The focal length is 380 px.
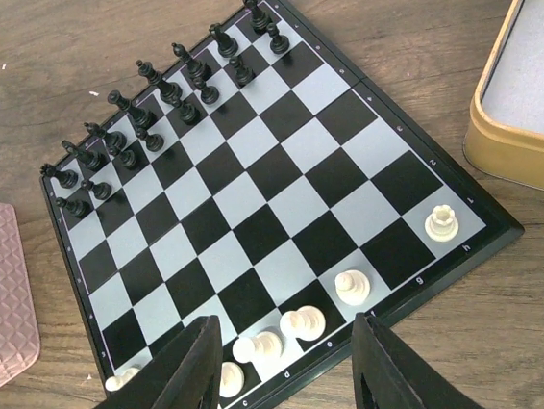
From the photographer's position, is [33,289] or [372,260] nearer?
[372,260]

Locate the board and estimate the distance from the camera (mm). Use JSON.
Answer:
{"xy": [292, 204], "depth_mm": 254}

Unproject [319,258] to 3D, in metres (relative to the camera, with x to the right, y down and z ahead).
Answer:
(0.030, 0.034, 0.235)

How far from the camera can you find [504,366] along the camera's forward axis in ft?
0.648

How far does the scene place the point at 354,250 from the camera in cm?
22.9

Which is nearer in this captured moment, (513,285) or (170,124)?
(513,285)

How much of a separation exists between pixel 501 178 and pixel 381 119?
8.2 cm

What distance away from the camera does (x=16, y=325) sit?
30.9cm

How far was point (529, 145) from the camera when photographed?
181 mm

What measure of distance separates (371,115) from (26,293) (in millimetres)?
329

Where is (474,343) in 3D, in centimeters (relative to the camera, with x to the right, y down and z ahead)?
(11.3, 7.7, 20.5)

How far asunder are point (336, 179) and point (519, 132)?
106 mm

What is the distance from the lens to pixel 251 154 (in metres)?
0.278

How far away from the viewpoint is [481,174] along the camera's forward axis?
23.1 centimetres

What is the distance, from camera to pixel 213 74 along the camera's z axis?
0.318 meters

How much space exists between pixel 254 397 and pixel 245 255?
8.7 cm

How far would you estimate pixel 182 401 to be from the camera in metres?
0.063

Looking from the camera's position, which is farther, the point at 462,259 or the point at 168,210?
the point at 168,210
